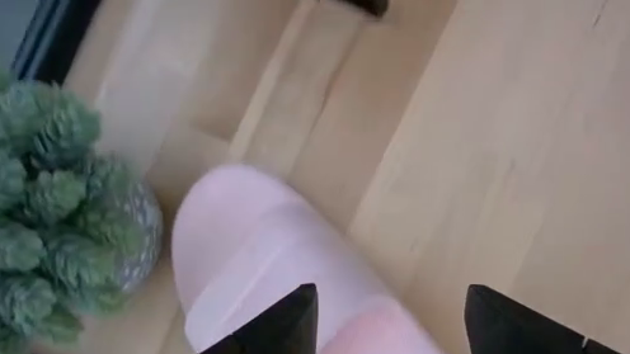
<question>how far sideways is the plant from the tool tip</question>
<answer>5.4 inches to the left.</answer>
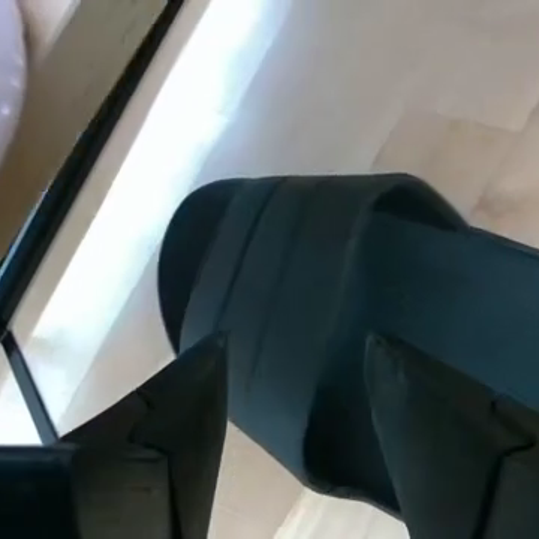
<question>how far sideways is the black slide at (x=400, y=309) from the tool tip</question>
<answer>1.6 inches to the right.</answer>
